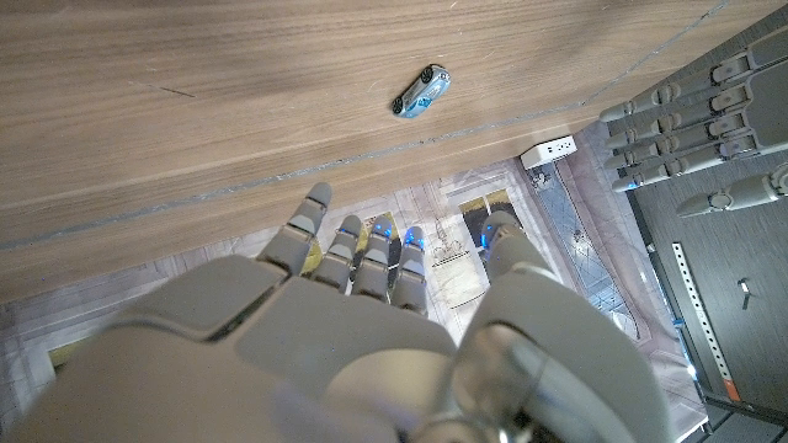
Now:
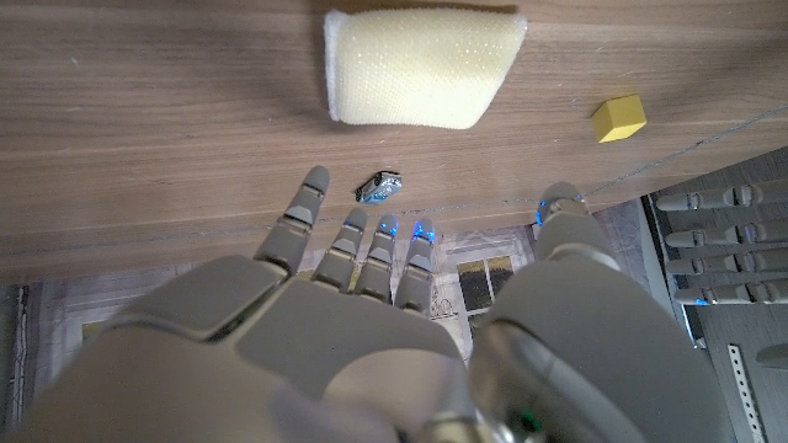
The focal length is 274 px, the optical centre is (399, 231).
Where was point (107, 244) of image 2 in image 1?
[79, 228]
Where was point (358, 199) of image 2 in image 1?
[398, 112]
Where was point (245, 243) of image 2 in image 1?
[250, 208]
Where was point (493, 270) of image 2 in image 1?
[492, 204]
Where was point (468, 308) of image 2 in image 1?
[477, 244]
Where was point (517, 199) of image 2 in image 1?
[527, 115]
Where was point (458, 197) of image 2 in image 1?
[479, 113]
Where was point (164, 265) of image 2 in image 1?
[142, 260]
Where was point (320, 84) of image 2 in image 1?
out of view
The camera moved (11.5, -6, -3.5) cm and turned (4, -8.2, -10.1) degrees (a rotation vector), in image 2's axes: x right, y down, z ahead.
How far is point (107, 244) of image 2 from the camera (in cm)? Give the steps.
In image 1: (79, 228)
Lens distortion: small
Without the rotation = (79, 228) rotated by (-4, 8.2, 10.1) degrees = (163, 201)
Disparity in x = 163 − 107 = 56 px
Pixels from centre = 163 − 399 = -236 px
Depth = (focal length × move right − pixels from centre × move ahead) / disparity = (274 × 11.5 − (-236) × (-3.5)) / 56 = (3151 − 826) / 56 = 2325 / 56 = 41.5 cm
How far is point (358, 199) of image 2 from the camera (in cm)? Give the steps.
In image 1: (398, 112)
Lens distortion: small, but non-square pixels can throw off triangulation
Estimated depth ≈ 34.8 cm
